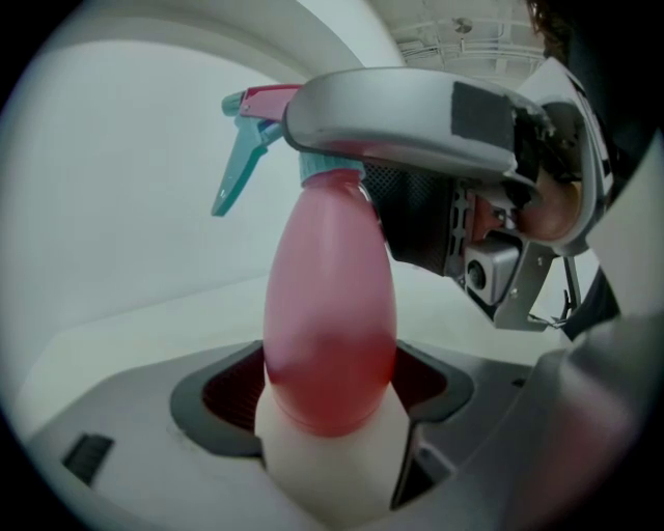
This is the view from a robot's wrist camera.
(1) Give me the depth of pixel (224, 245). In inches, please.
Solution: 11.7 in
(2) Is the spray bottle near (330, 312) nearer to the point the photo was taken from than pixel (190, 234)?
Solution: Yep
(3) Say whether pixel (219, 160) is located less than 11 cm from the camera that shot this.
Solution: Nope
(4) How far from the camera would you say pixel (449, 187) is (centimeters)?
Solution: 7.7 cm
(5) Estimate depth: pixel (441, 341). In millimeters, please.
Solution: 174 mm
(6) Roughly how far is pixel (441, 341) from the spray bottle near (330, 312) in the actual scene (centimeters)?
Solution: 20.0 cm
